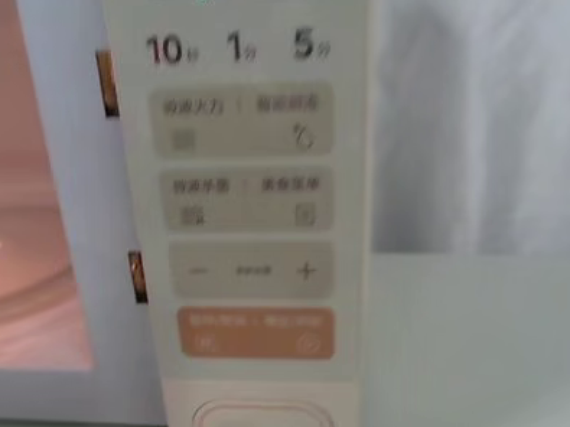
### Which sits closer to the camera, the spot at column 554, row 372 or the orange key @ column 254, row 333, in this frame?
orange key @ column 254, row 333

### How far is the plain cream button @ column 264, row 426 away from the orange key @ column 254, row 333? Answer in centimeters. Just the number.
4.6

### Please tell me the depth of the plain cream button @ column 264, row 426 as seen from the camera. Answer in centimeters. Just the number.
22.8

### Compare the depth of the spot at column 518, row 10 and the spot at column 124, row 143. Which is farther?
spot at column 518, row 10

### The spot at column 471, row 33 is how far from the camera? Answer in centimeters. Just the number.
49.8

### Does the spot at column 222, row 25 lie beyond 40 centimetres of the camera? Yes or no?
No.

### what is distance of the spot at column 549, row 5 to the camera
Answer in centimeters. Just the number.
48.3

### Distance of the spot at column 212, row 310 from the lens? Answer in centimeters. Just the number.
20.9

